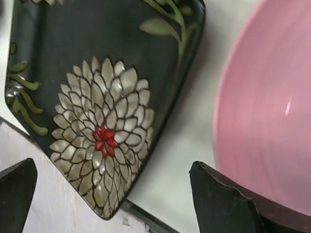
which way to nudge the arm for the metal rail at [162, 227], left or right

I'd say right.

Give me the fingertip distance to the floral plate at [103, 77].

My estimate: 4.1in.

Give the along-axis distance from the fingertip plane to the metal rail at [162, 227].

Roughly 0.4in ahead of the tips.

